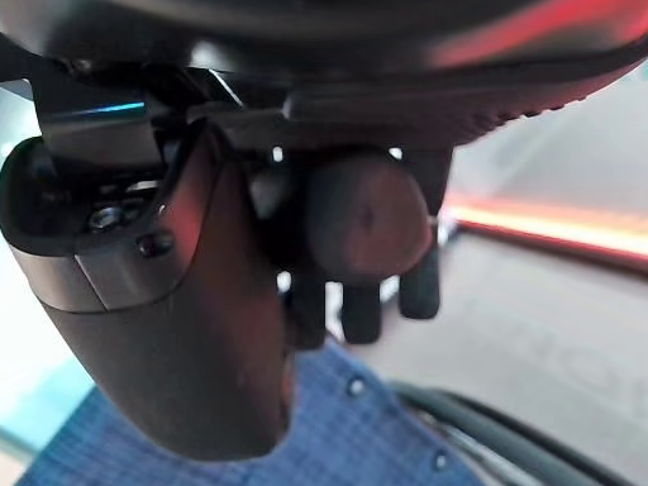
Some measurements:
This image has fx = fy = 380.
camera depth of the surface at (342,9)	1.7 inches.
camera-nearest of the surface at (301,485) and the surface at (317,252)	The surface at (317,252).
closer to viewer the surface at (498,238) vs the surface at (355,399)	The surface at (355,399).
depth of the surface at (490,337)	36.5 inches.
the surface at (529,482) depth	12.5 inches.
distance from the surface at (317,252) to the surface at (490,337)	38.3 inches.
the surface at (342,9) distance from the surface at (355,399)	9.9 inches.
